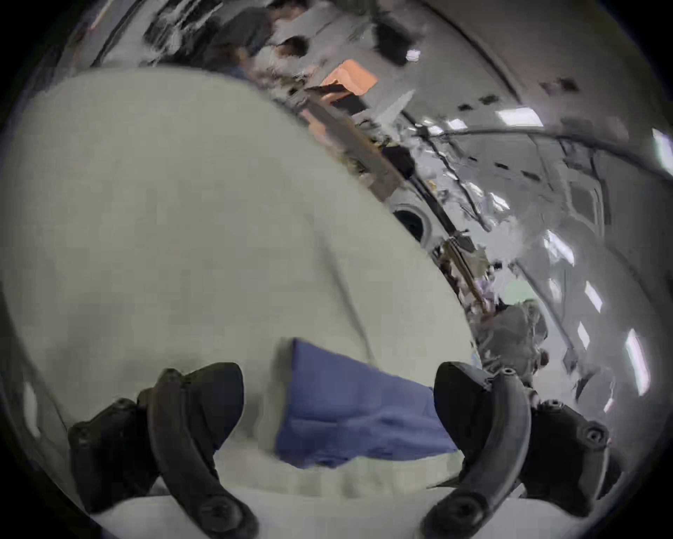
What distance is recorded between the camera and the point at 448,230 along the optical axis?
1.422 metres

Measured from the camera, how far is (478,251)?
1.632 meters

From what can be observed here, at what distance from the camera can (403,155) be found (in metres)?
1.120

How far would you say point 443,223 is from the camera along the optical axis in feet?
4.593

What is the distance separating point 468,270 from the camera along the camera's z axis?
153.5cm
